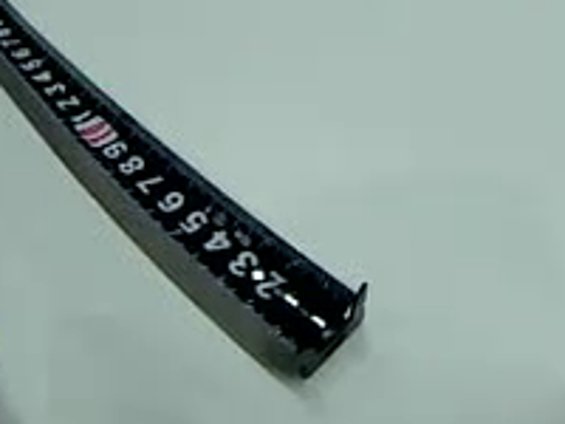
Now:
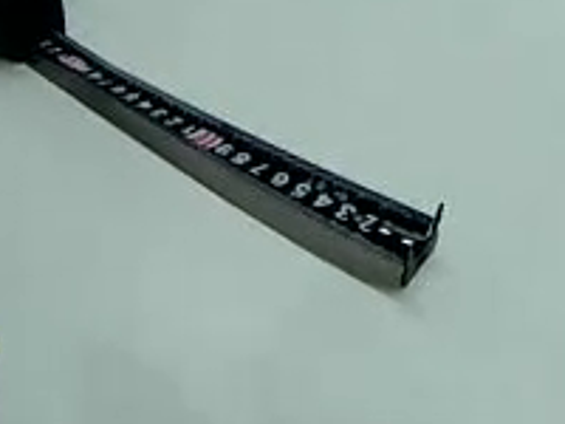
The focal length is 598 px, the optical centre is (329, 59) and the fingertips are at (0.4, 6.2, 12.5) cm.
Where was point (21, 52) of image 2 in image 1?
out of view
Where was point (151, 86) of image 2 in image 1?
[56, 51]
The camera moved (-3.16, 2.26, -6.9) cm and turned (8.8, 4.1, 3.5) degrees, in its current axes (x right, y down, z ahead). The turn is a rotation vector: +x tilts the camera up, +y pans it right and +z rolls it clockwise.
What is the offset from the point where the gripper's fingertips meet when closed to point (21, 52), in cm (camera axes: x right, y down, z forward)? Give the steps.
Match in image 1: out of view, so can't triangulate
Estimated depth ≈ 29.9 cm
Right of the camera ≈ -17.0 cm
Down from the camera ≈ -0.4 cm
From the fingertips = (right, down, depth) - fingertips = (-17.0, -0.4, 29.9) - (0.4, 6.2, 12.5) = (-17.4, -6.6, 17.4) cm
Between the fingers? no
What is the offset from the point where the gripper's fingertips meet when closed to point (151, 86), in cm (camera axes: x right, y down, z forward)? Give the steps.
Match in image 1: (56, 51)
Lens distortion: large, but it mostly cancels out here
Corrected for the turn = (56, 51) rotated by (-8.8, -4.1, -3.5) degrees = (2, 164)
Disparity in x = 2 - 151 = -149 px
Pixels from centre = 2 - 329 = -327 px
Depth = (focal length × move right - pixels from centre × move ahead) / disparity = (598 × (-3.16) - (-327) × (-6.9)) / (-149) = (-1889.68 - 2256.3) / (-149) = -4145.98 / (-149) = 27.8 cm
Right of the camera ≈ -8.6 cm
Down from the camera ≈ 1.3 cm
From the fingertips = (right, down, depth) - fingertips = (-8.6, 1.3, 27.8) - (0.4, 6.2, 12.5) = (-9.0, -4.9, 15.3) cm
Between the fingers? no
